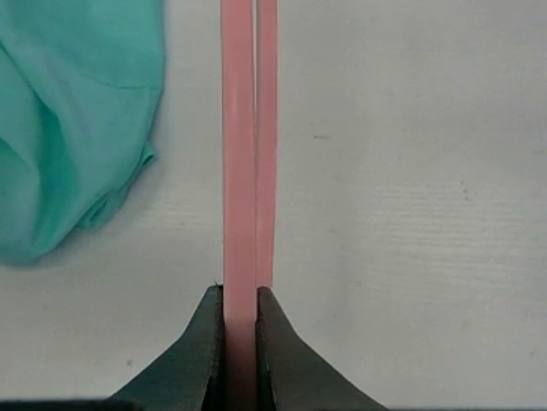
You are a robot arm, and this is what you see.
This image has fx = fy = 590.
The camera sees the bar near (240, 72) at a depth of 12.5 cm.
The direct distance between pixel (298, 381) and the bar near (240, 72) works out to 6.7 cm.
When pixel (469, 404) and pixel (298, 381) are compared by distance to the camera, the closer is pixel (298, 381).
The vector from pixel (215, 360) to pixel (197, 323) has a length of 2.1 cm.
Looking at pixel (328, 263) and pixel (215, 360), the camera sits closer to pixel (215, 360).
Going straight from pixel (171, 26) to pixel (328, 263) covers 21.2 cm.
